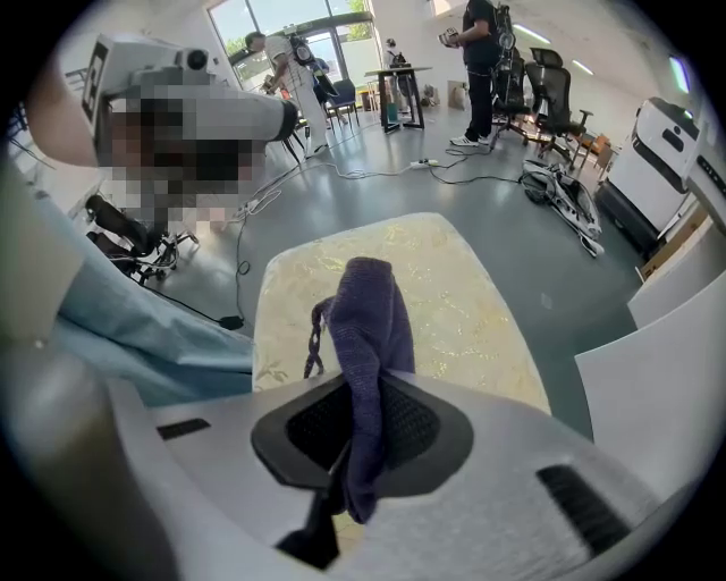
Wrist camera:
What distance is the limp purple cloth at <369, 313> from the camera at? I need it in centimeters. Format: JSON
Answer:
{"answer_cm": 9.5}
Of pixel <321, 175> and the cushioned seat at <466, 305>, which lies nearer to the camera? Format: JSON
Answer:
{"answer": "cushioned seat at <466, 305>"}
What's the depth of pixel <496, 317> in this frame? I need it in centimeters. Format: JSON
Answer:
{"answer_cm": 11.9}
